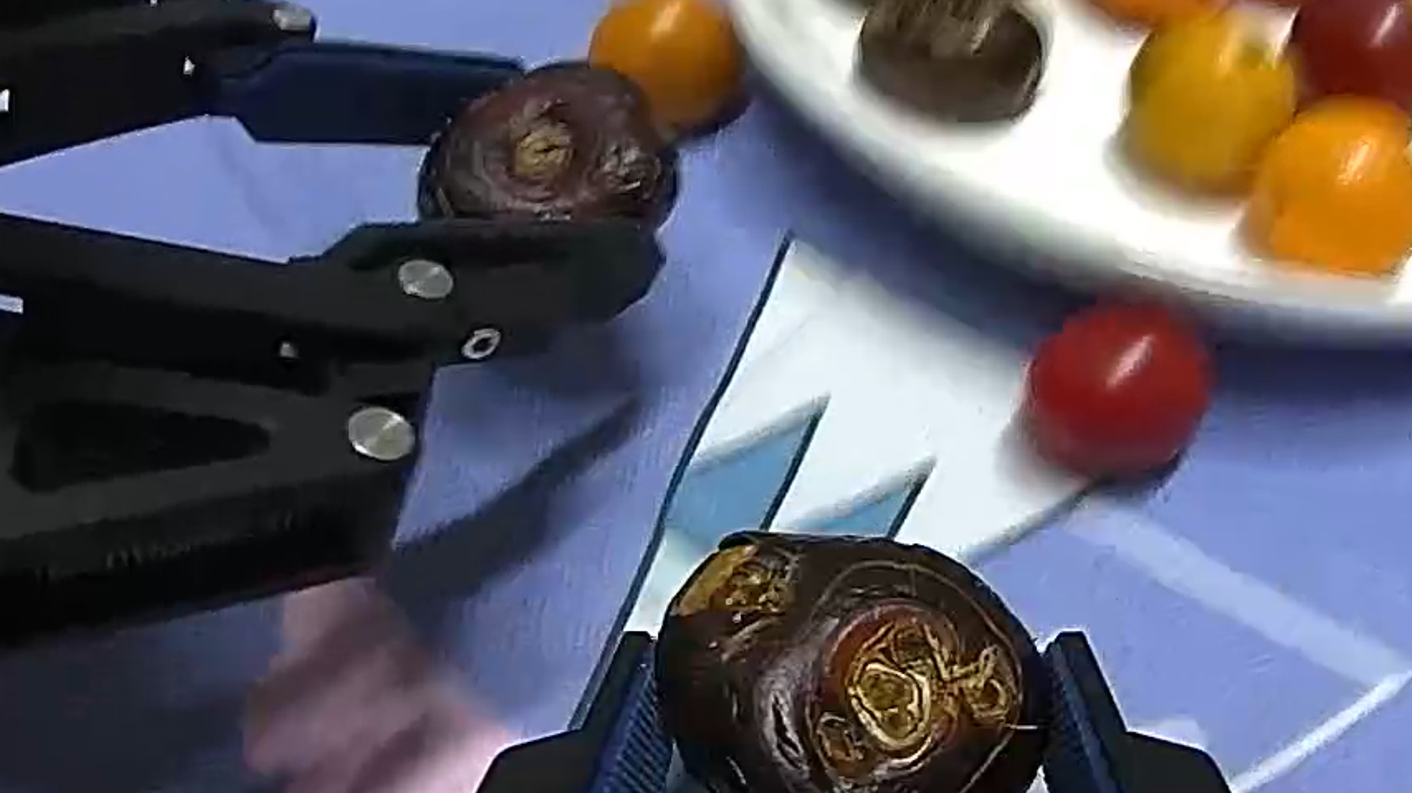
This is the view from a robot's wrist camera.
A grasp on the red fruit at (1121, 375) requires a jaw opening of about 0.031 m.
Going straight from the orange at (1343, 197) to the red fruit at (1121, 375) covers 0.061 m.
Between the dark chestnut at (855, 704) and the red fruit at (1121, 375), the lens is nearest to the dark chestnut.
